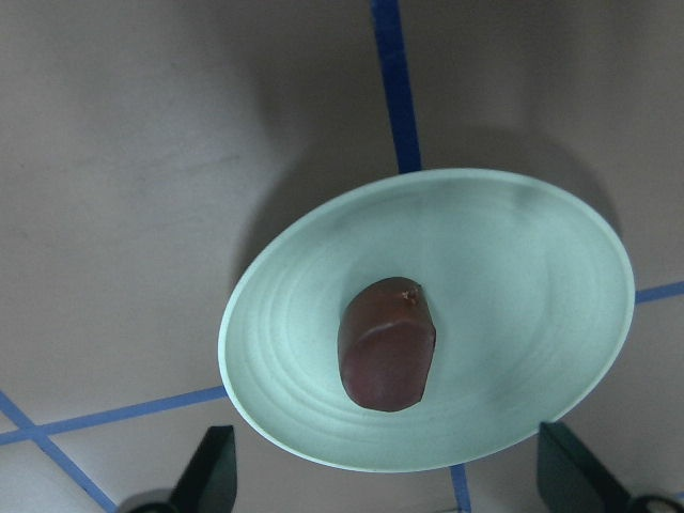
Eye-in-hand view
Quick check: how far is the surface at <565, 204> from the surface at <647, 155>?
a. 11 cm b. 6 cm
b
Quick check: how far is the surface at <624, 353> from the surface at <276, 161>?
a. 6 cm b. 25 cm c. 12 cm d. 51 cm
b
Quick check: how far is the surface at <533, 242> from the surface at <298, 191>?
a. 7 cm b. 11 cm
b
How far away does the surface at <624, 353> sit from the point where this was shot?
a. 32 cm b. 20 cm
a
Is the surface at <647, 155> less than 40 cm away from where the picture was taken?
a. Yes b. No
a
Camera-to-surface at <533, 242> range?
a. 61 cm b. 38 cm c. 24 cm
c
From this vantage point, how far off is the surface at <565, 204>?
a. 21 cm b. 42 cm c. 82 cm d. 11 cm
a
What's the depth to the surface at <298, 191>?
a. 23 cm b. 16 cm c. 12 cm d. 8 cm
a
